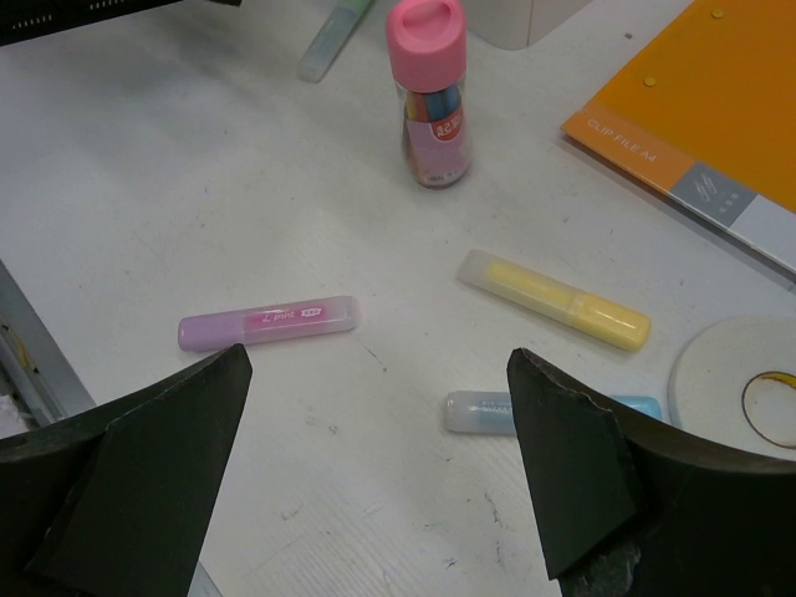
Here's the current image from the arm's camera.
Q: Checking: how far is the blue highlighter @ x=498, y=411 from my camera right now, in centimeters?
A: 28.2
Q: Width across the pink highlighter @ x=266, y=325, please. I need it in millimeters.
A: 24
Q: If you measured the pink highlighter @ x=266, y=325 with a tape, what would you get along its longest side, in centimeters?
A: 11.8
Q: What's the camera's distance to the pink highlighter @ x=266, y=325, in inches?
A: 12.4
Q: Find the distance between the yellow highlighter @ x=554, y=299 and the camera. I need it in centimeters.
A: 29.5
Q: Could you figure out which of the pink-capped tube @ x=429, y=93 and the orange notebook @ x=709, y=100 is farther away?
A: orange notebook
